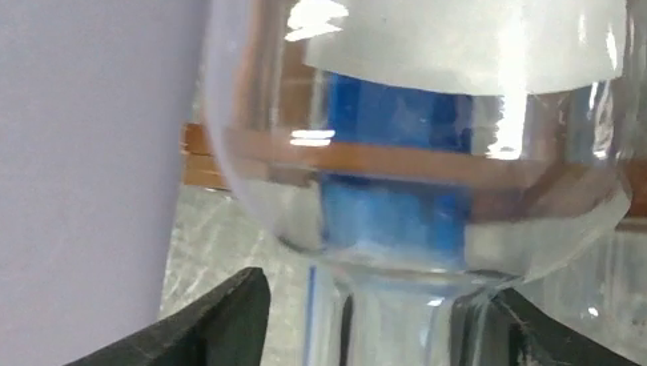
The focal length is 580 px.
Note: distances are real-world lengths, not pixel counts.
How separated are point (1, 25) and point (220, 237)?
23.3 cm

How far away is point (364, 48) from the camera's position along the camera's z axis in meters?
0.124

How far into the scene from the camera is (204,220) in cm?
54.5

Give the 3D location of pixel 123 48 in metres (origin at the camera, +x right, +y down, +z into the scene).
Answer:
(-0.177, -0.119, 0.546)

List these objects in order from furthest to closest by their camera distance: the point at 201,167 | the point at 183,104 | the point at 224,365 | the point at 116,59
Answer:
the point at 183,104
the point at 116,59
the point at 201,167
the point at 224,365

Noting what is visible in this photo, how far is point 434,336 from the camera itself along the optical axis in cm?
12.6

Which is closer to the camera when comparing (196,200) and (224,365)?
(224,365)

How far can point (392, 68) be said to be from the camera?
0.123 m

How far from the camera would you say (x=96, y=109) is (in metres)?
0.536

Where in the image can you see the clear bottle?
(416, 72)

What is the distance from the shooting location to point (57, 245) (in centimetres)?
52.8

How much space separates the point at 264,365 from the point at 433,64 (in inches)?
15.77

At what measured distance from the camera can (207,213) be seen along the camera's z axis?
1.778ft

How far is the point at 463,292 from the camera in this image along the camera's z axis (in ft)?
0.409

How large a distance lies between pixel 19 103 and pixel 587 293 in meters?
0.448

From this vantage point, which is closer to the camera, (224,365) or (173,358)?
(173,358)

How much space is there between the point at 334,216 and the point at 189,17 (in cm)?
51.1

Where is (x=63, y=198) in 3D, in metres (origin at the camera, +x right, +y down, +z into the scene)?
(-0.222, 0.015, 0.525)
